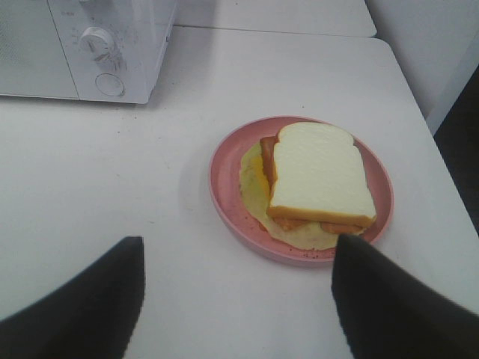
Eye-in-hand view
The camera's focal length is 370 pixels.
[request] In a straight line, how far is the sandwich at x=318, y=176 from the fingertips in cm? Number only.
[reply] 28.9
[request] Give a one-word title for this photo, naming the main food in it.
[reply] Sandwich
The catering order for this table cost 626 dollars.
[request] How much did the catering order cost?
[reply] The catering order cost 626 dollars.
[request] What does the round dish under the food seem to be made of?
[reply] Pink plastic or ceramic
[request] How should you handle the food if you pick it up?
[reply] Grip it gently from the sides so the bread isn't squashed and the filling doesn't slip out.
